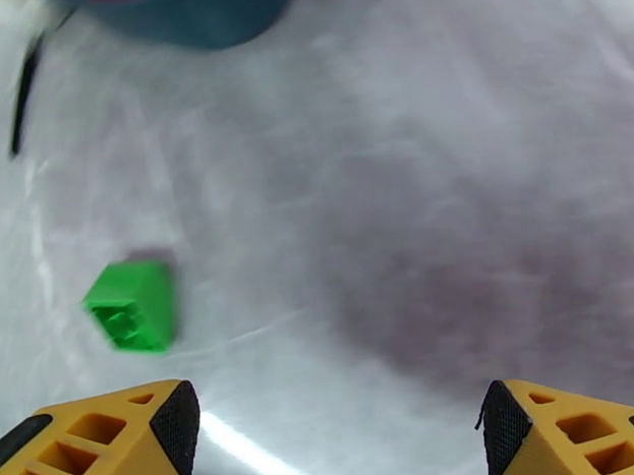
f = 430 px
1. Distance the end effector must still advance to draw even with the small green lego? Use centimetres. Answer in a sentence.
The gripper's remaining advance to be level with the small green lego is 5.8 cm.
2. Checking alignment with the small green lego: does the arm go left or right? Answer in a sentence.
Relative to my fingers, the small green lego is on my left.
